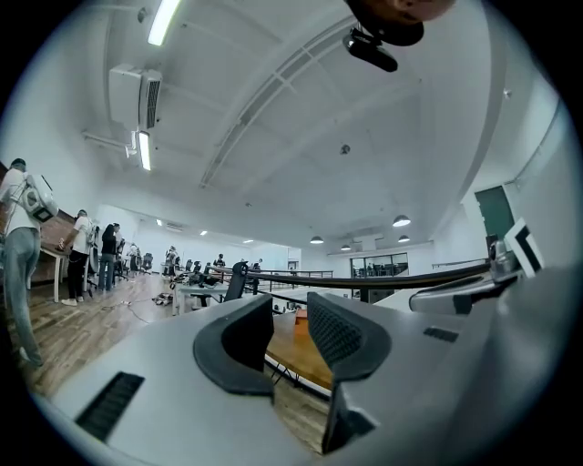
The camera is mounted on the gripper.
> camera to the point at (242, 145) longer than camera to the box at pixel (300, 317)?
Yes
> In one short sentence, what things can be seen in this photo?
A gripper with dark jaws, people standing in a large white room, a wooden floor, tables and ceiling lights.
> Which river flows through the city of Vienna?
The Danube
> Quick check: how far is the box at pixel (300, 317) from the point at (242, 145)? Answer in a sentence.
In the real scene, the box at pixel (300, 317) and the point at (242, 145) are separated by 10.1 ft, point to point.
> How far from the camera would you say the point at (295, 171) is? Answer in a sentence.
The estimated depth of the point at (295, 171) from the camera is 10.9 ft.
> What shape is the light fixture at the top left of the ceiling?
A long, straight bar
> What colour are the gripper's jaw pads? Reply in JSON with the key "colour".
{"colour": "black"}
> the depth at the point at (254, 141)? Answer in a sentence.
Seen from the camera, the point at (254, 141) lies at a depth of 8.1 ft.
